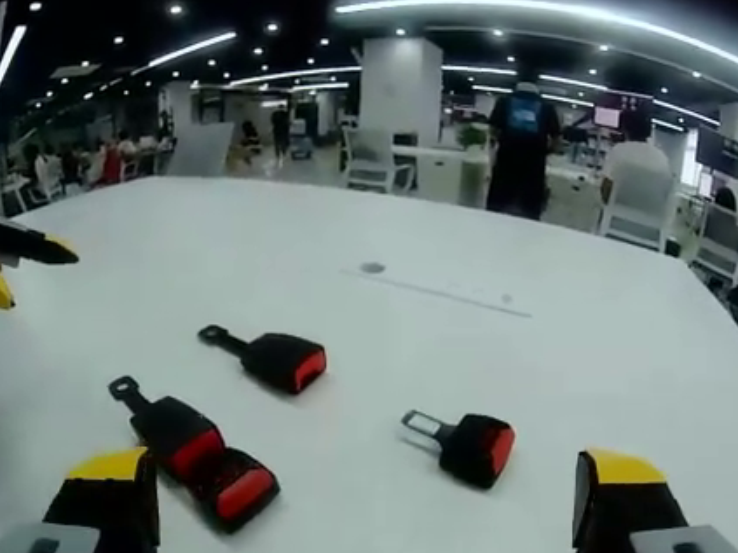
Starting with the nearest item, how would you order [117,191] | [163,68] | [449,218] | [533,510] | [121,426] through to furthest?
[533,510], [121,426], [449,218], [117,191], [163,68]

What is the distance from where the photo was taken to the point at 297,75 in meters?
5.778

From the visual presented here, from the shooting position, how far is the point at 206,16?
4096 millimetres

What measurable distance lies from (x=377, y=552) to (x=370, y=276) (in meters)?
0.422

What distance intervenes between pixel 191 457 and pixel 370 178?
3.328 metres

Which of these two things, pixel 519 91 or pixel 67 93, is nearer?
pixel 519 91

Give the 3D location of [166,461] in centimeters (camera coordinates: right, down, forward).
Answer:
(-13.6, 12.4, 19.9)

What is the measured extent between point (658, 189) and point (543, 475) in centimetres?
252.4

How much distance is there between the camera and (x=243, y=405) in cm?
29.4

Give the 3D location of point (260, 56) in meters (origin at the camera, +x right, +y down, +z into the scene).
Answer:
(-1.870, -3.962, 5.555)

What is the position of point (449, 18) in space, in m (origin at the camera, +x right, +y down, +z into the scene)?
(1.147, -3.608, 4.141)

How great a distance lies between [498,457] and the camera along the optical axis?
0.222 metres

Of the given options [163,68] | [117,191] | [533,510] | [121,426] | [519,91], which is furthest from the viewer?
[163,68]

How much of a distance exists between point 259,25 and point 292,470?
241.68 inches

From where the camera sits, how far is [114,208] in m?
1.117

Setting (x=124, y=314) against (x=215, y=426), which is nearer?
(x=215, y=426)

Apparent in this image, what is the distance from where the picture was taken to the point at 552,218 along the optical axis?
2872 millimetres

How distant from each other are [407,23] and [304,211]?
5.057 meters

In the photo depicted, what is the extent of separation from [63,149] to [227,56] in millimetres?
3336

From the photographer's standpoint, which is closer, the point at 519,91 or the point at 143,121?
the point at 519,91

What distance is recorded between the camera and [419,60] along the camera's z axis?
4719 millimetres

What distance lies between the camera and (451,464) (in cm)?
23.7

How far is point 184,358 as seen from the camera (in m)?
0.347
